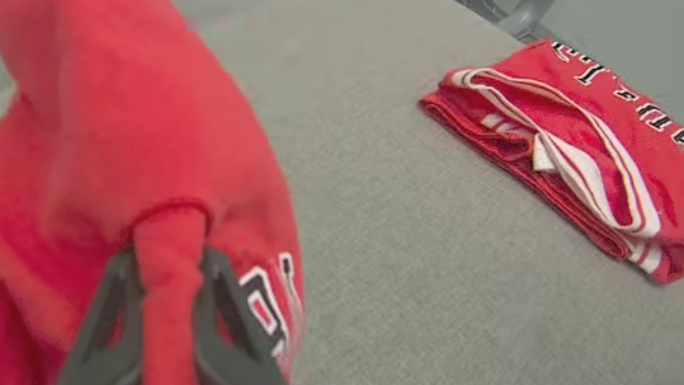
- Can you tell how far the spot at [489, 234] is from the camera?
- Approx. 0.42 m
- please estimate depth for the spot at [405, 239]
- Approx. 0.39 m
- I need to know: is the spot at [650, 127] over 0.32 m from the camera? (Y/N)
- Y
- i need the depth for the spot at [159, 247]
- Approx. 0.09 m
